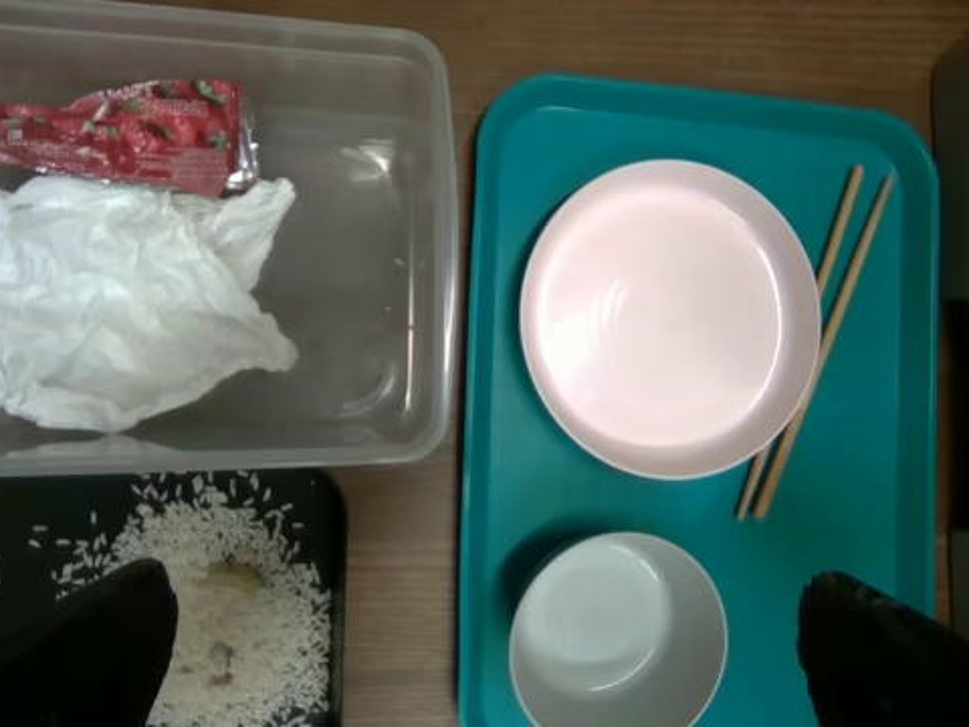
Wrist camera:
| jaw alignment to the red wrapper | Left: 16.5 cm and up: 3.4 cm. |
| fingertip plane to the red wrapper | 26.7 cm. |
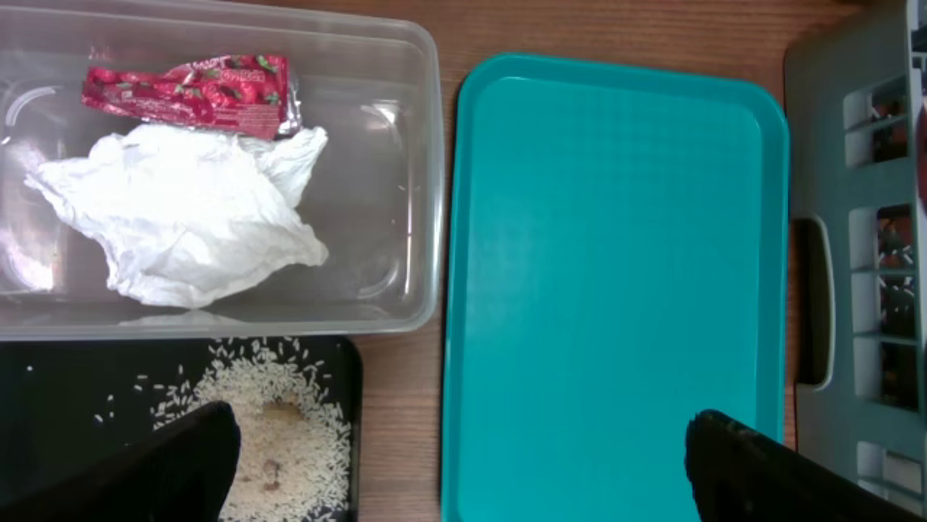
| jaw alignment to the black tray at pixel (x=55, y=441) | Left: 29.2 cm and down: 18.9 cm. |
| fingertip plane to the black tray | 17.1 cm. |
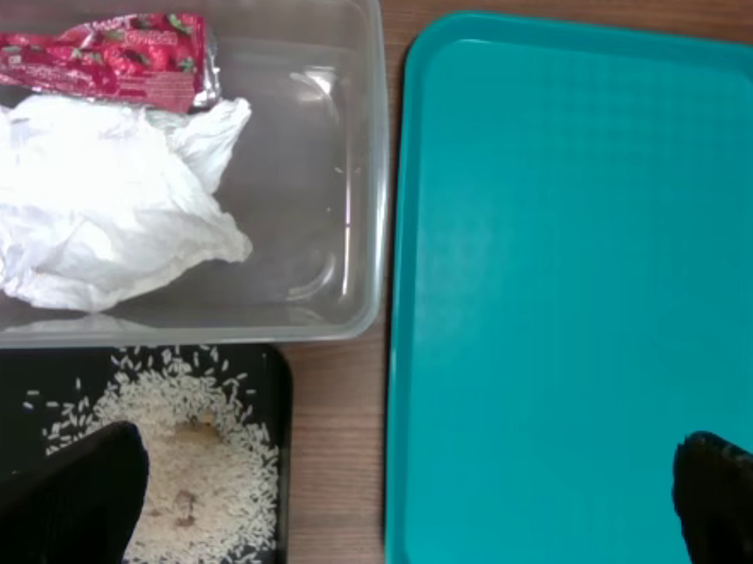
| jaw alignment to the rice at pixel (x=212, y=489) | Left: 12.9 cm and down: 21.9 cm. |
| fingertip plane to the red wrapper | 26.8 cm. |
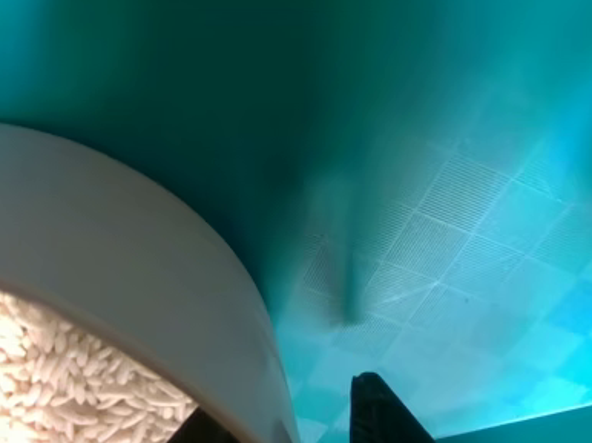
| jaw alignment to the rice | Left: 5.7 cm and down: 0.7 cm. |
